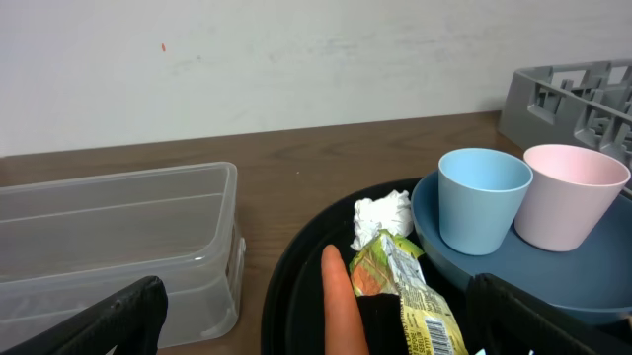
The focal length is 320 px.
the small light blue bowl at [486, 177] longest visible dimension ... 0.100 m.
